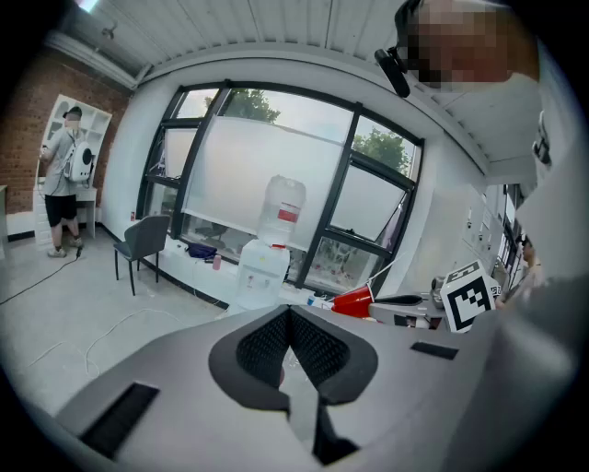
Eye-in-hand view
Input: How far back from the lens is point (230, 282) in meters?
Output: 1.20m
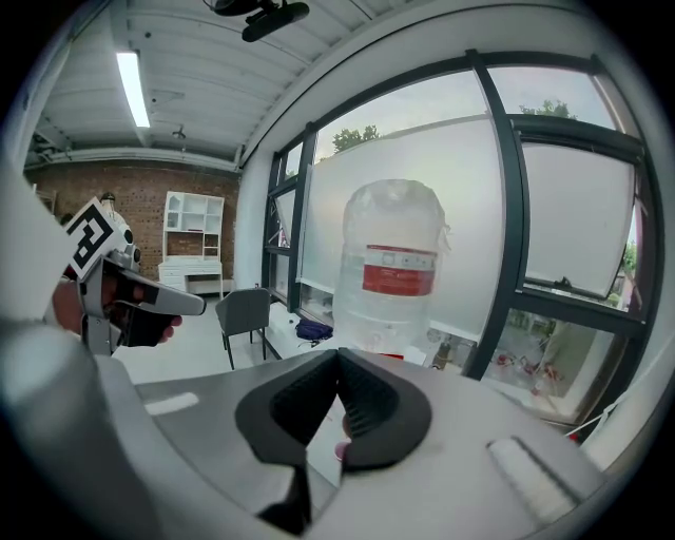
Input: How far back from the lens is point (217, 305) in meters?
Output: 1.00m
